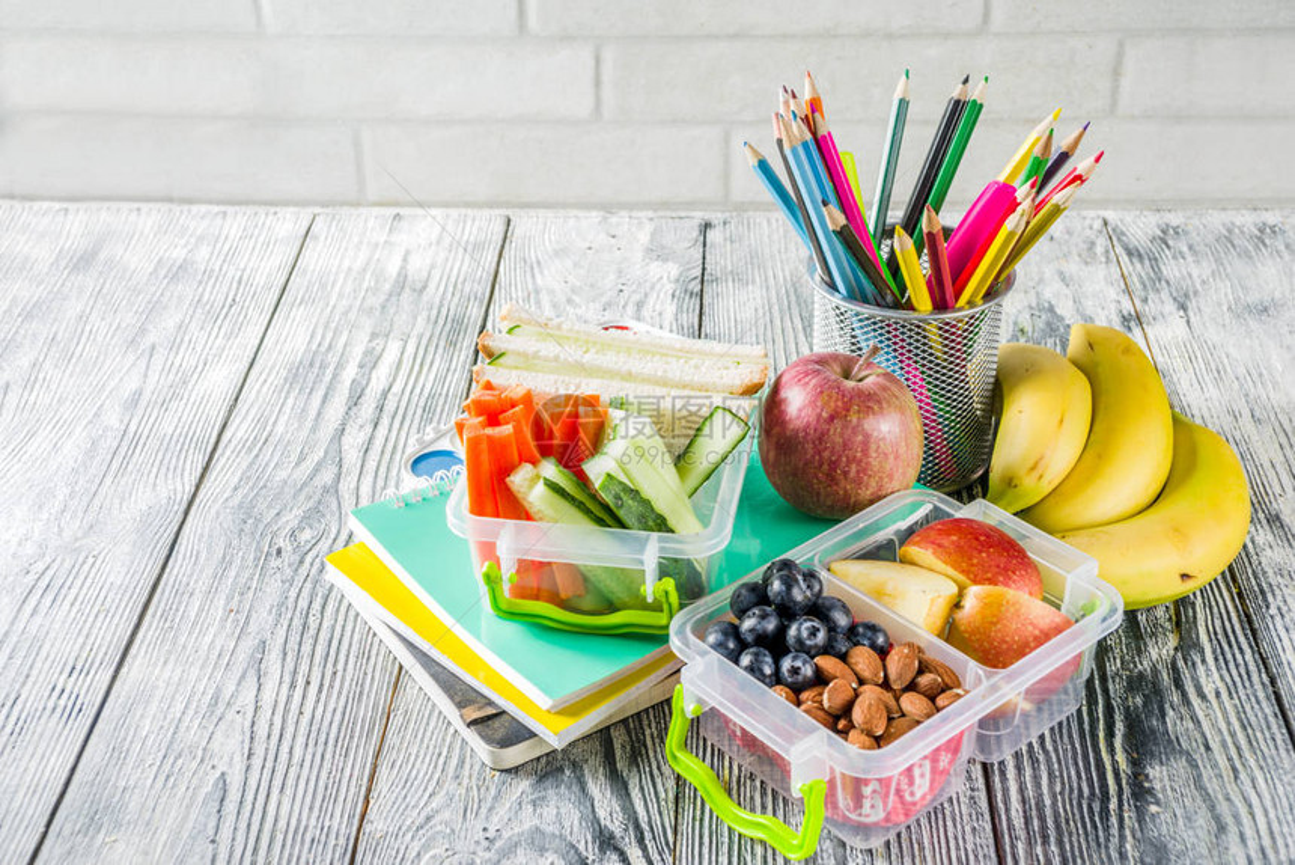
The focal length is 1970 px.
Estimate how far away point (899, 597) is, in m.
0.813
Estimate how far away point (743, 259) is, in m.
1.229
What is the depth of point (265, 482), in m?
0.993
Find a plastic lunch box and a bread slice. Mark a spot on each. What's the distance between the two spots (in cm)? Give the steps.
Plastic lunch box: at (920, 752), depth ≈ 74.6 cm
Bread slice: at (630, 397), depth ≈ 92.1 cm
Gap in the image plane ≈ 17.7 cm
Depth gap = 92.1 − 74.6 = 17.5 cm
Straight-line distance = √(gap in the image plane² + depth gap²) = √(17.7² + 17.5²) = 24.9 cm
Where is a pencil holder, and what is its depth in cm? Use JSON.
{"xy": [929, 371], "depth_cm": 92.9}
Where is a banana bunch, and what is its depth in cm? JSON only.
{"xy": [1115, 466], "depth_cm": 91.9}
